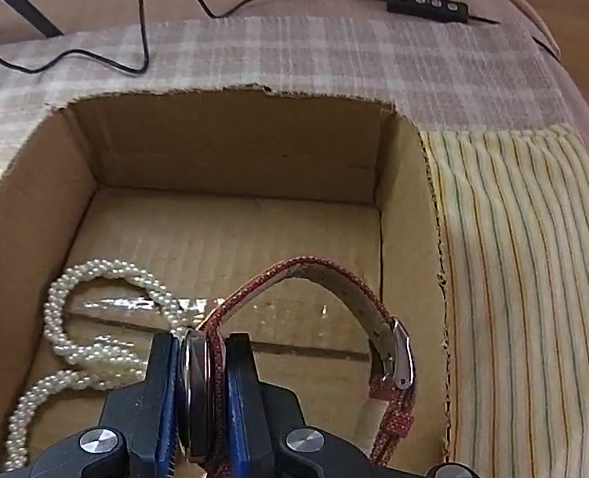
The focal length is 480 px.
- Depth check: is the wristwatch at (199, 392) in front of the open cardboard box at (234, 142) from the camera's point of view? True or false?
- True.
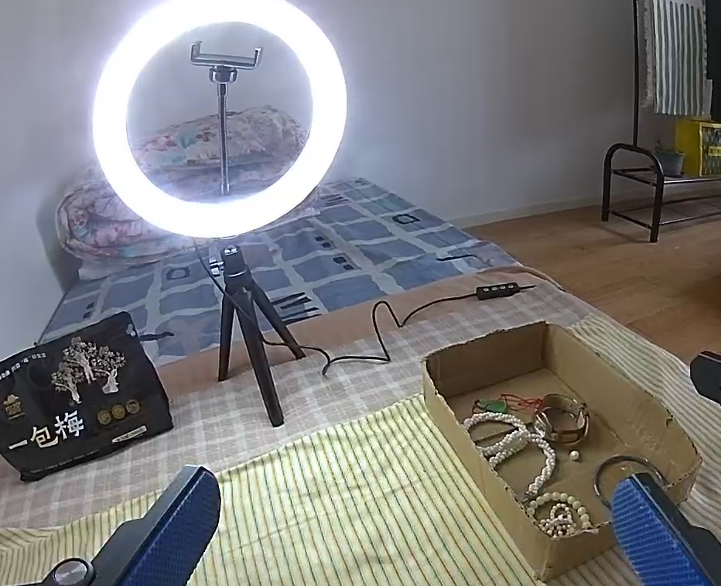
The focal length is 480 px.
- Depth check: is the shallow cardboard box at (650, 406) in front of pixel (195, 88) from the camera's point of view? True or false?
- True.
